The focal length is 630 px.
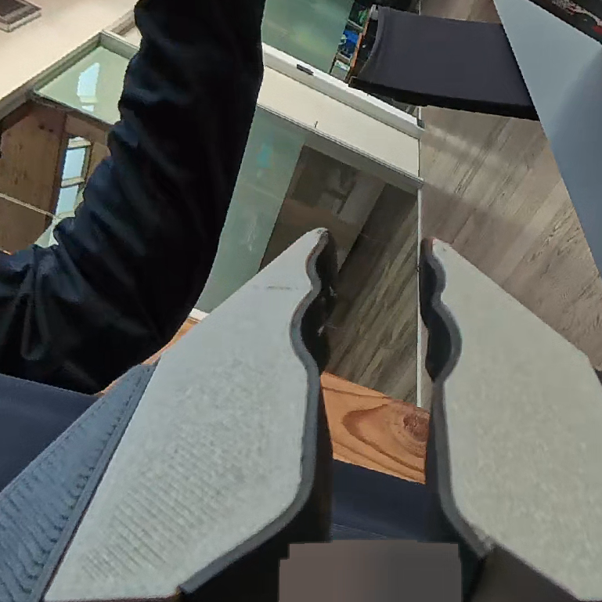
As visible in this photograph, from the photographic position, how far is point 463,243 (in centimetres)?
326.5

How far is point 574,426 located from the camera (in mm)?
81

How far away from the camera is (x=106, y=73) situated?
411.8 cm

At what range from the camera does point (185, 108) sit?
48.8 cm

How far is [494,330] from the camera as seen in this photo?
3.95 inches

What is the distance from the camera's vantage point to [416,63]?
99.1cm
